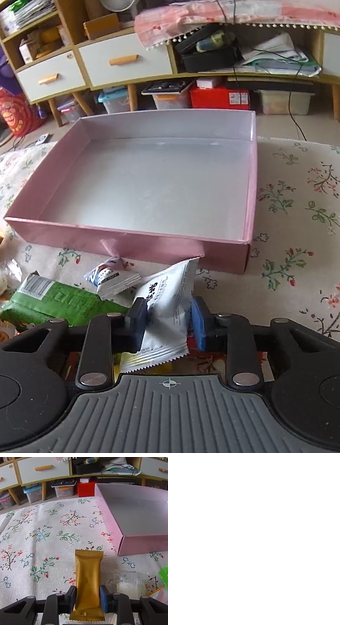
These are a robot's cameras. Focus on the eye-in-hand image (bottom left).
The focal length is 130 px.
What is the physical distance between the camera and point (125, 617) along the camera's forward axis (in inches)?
2.49

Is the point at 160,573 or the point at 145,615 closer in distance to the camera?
the point at 145,615

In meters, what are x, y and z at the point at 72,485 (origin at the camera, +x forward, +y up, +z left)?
(0.938, 0.429, 0.085)

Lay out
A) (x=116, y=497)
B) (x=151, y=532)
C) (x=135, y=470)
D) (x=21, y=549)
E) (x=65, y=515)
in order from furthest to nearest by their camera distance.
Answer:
1. (x=135, y=470)
2. (x=116, y=497)
3. (x=65, y=515)
4. (x=151, y=532)
5. (x=21, y=549)

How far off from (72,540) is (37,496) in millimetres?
933

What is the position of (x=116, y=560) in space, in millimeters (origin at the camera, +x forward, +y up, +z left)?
(204, -31, -52)

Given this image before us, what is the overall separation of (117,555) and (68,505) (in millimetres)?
183

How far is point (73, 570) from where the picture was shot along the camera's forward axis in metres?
0.192

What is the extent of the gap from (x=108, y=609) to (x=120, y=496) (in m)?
0.314

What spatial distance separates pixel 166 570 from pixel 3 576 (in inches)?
10.25

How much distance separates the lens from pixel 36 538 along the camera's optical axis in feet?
0.788

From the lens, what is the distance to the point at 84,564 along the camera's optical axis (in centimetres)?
16.9

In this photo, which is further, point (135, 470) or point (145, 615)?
point (135, 470)

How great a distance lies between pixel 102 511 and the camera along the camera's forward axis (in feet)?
0.915

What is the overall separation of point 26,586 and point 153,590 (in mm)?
190

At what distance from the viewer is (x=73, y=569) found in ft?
0.638

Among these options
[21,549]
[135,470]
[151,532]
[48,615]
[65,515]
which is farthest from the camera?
[135,470]

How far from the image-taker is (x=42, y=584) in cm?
17.7

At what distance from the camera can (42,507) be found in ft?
1.031

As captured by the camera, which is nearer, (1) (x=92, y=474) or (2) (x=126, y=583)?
(2) (x=126, y=583)

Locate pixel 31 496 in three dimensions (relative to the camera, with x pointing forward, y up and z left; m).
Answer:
(0.985, 0.379, 0.430)

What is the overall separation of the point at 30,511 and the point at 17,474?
2.405 feet

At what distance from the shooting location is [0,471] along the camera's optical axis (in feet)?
2.403
